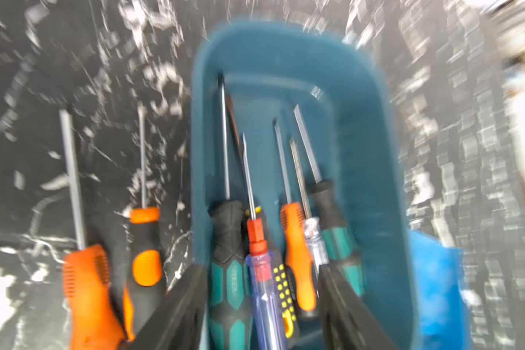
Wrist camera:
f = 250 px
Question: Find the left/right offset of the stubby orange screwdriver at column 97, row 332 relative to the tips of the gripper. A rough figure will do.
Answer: Roughly 10 centimeters to the left.

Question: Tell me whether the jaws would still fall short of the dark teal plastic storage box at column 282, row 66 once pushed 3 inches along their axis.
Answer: yes

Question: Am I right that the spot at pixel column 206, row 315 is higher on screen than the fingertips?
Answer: No.

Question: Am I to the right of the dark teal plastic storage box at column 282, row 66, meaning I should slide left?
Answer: no

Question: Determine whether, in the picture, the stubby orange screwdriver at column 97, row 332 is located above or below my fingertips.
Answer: The stubby orange screwdriver at column 97, row 332 appears below the fingertips in the picture.

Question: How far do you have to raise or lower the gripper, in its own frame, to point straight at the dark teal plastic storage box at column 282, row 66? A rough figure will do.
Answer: Go 4 centimeters up.

